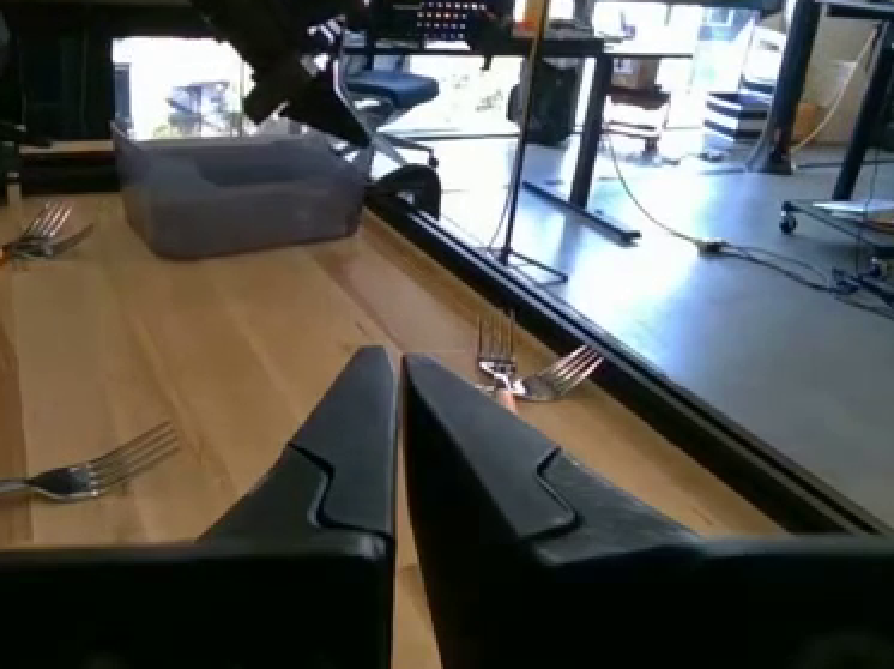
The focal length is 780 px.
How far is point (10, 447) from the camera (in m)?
0.373
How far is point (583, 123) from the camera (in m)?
3.426
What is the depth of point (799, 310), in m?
2.699
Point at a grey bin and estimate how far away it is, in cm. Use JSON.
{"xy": [243, 195], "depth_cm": 61.0}
